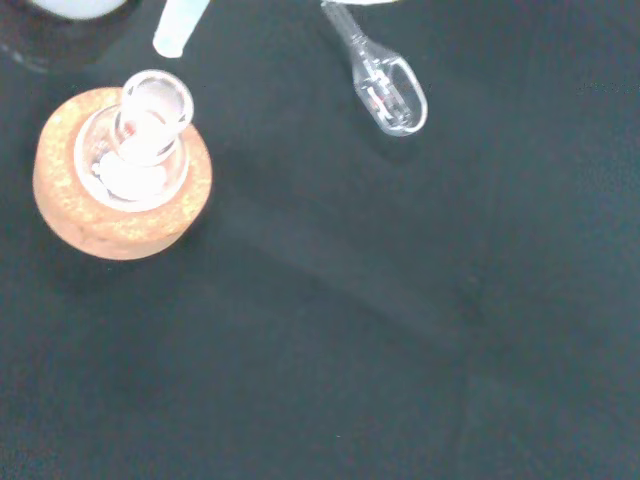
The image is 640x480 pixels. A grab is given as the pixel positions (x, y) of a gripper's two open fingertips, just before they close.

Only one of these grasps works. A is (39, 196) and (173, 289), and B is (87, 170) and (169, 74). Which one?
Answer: B

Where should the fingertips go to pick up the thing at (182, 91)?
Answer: [[71, 74], [216, 179]]

